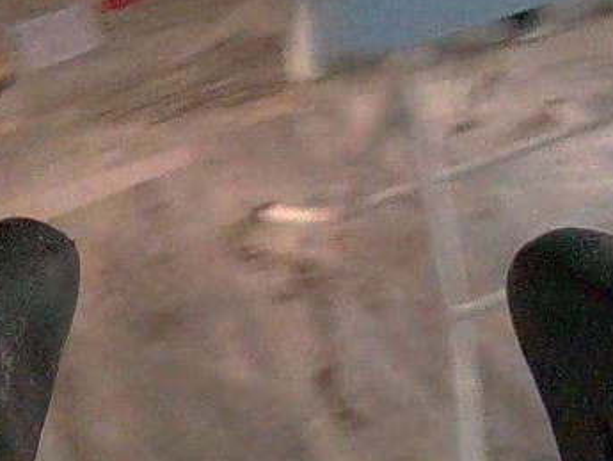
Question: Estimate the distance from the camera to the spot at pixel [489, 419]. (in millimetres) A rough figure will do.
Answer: Approx. 930 mm

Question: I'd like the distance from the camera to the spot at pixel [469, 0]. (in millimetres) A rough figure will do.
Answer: Approx. 219 mm

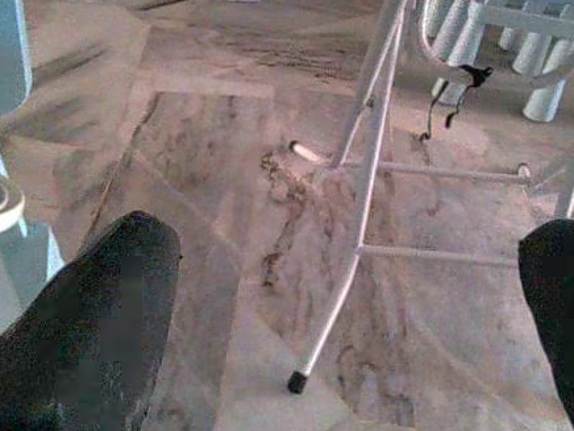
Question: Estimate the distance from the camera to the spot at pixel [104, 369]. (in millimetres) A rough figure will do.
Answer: Approx. 68 mm

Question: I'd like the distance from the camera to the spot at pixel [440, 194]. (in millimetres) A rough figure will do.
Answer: Approx. 1217 mm

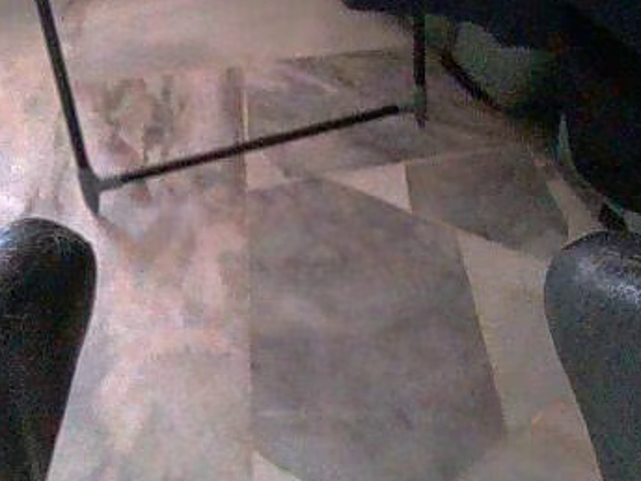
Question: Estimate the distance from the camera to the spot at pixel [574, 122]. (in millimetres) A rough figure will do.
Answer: Approx. 833 mm

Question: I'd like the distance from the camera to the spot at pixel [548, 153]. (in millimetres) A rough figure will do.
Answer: Approx. 1235 mm

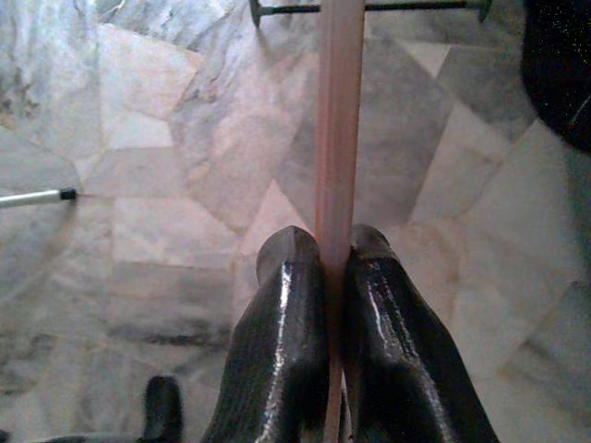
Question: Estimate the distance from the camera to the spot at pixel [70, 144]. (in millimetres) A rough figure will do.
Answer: Approx. 896 mm

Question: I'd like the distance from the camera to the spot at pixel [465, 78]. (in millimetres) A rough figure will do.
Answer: Approx. 875 mm

